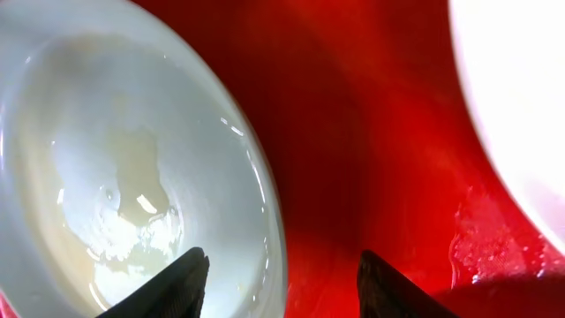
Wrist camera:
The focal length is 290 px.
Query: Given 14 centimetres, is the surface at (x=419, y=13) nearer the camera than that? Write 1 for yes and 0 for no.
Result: 1
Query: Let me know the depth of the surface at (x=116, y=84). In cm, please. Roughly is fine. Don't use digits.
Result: Twelve centimetres.
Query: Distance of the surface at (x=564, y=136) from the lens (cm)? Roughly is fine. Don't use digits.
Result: Seven centimetres.
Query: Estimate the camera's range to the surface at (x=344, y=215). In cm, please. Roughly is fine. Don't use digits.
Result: Ten centimetres.
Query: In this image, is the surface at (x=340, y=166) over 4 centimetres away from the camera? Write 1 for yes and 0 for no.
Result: 1
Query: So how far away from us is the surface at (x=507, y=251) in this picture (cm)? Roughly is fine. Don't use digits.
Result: Nine centimetres.
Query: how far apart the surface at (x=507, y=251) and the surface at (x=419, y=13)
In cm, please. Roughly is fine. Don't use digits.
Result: Eight centimetres.
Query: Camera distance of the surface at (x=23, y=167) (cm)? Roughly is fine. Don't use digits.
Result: Sixteen centimetres.
